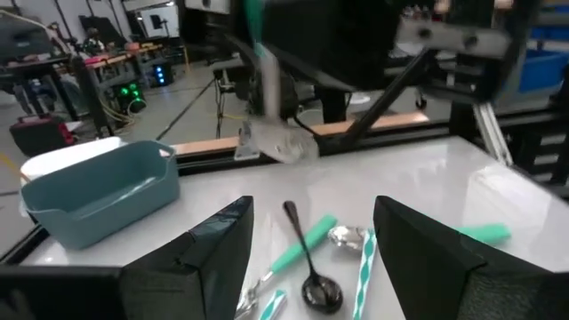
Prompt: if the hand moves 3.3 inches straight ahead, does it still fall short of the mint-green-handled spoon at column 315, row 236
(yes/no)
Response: yes

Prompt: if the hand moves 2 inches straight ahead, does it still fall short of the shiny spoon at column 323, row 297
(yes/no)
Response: yes

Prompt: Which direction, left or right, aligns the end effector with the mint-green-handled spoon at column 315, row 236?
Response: right

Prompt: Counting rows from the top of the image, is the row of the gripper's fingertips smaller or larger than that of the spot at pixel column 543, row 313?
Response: smaller

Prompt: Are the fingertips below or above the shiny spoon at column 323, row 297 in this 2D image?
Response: above

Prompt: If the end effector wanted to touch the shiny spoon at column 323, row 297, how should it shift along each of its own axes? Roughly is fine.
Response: right by 0.02 meters; down by 0.15 meters; forward by 0.11 meters

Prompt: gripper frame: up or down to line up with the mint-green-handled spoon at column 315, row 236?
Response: down

